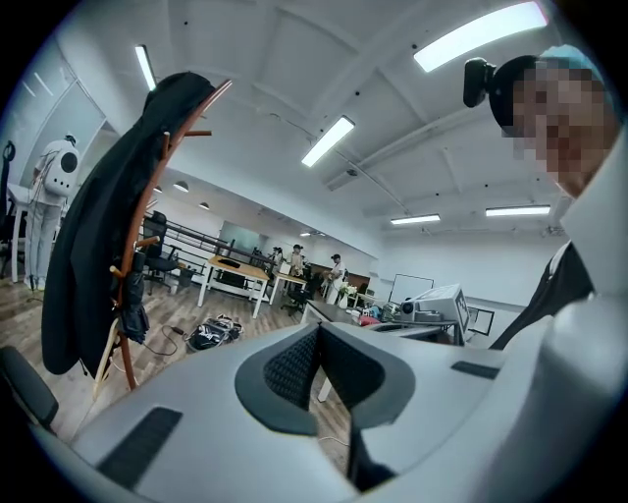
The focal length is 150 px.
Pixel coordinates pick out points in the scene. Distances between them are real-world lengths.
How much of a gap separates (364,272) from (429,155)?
413.5 centimetres

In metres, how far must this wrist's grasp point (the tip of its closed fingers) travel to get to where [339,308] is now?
1.732

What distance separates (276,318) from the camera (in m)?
2.592

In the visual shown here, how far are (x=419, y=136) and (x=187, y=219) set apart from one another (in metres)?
5.582

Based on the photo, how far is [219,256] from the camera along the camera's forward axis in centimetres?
242.8

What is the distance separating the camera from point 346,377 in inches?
2.68

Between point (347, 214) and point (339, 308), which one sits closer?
point (339, 308)

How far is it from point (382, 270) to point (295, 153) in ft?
14.225

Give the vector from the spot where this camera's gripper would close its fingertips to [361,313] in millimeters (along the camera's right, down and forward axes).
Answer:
(508, 673, 1452)

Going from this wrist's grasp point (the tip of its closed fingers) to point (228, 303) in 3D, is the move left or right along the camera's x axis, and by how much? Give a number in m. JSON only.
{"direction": "left", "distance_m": 1.640}

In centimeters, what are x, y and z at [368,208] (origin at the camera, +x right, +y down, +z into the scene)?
(163.3, -127.7, 438.6)

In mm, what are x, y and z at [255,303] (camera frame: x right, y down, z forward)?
(-1310, 1160, 2987)

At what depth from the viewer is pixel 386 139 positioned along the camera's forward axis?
2095mm

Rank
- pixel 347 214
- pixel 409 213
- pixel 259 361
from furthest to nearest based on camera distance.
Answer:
pixel 347 214 → pixel 409 213 → pixel 259 361

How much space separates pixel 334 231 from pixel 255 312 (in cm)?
280.1

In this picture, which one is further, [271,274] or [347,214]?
[347,214]

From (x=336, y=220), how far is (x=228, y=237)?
3.080 meters

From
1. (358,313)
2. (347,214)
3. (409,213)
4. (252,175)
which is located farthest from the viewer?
(347,214)

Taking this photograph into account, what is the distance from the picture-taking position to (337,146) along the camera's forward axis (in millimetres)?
2656

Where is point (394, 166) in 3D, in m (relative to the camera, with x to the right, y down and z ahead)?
(1.584, -1.672, 2.544)

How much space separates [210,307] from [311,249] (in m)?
3.397

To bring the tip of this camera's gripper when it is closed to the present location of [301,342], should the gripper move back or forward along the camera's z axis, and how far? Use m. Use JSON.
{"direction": "back", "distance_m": 0.031}

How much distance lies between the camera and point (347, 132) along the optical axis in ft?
5.011

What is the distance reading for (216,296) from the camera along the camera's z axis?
2.477 m

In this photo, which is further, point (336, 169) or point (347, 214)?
point (347, 214)

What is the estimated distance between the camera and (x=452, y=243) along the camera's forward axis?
3175 millimetres

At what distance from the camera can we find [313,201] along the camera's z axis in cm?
372.5
